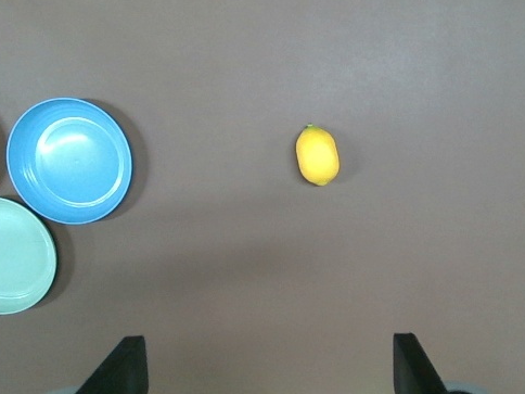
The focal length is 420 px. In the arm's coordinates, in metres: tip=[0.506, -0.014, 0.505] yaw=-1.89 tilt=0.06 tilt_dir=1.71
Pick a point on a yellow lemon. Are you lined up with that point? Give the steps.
Yellow lemon: pixel (318, 156)
Where the gripper would land: (306, 179)
Gap right in the picture: about 0.019 m
Gap up in the picture: about 0.040 m
Picture right, in the arm's axes = (cos(yaw), sin(yaw)) = (cos(-1.89), sin(-1.89)) = (-0.314, -0.949)
Picture up, in the arm's axes = (-sin(yaw), cos(yaw)) = (0.949, -0.314)
Move = gap right * picture right + gap up * picture up = 0.019 * (-0.314, -0.949) + 0.040 * (0.949, -0.314) = (0.032, -0.031) m
Goal = tip + move = (0.506, -0.014) + (0.032, -0.031) = (0.538, -0.045) m
Length of the move = sqrt(0.032^2 + (-0.031)^2) = 0.045 m
Lined up (within 0.02 m)? 0.045 >= 0.02, so no
